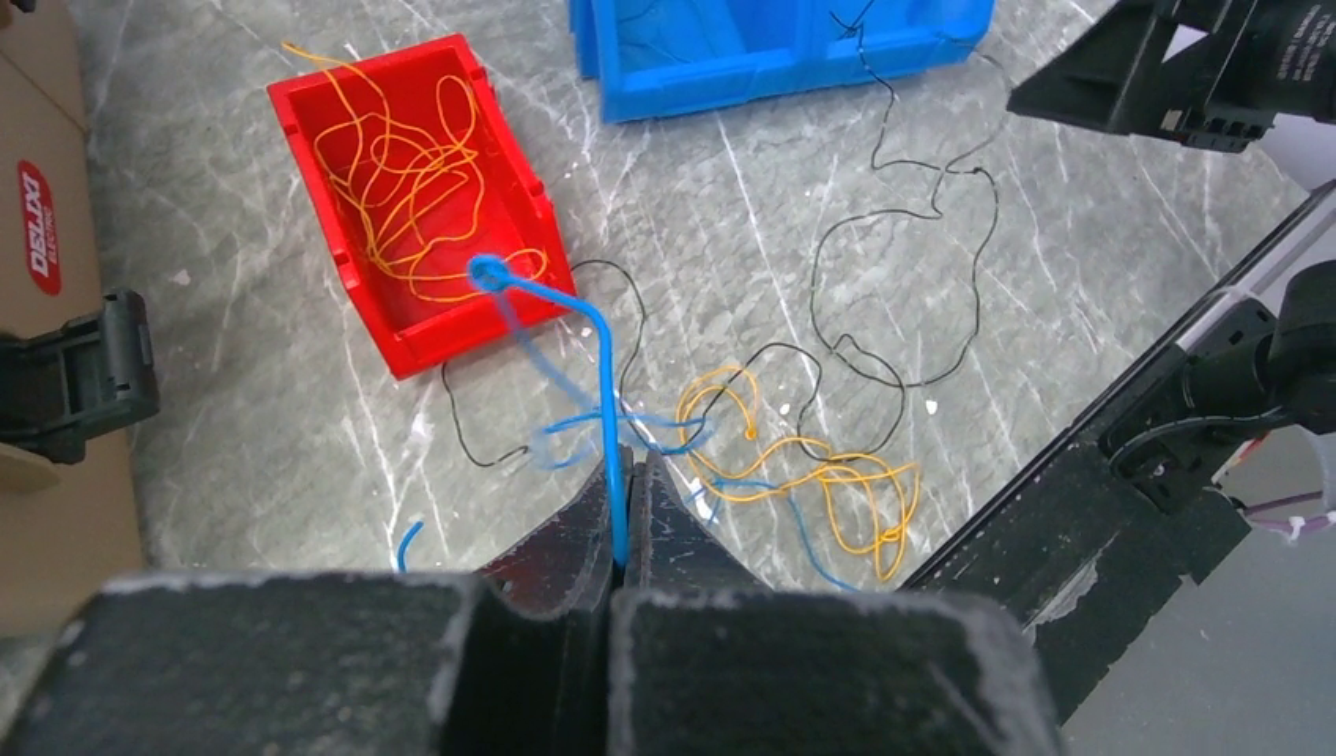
How broad is the red bin in m? Leave out the unit.
=> 0.120
Sanity check: how long is the red bin really in m? Leave out the unit.
=> 0.185
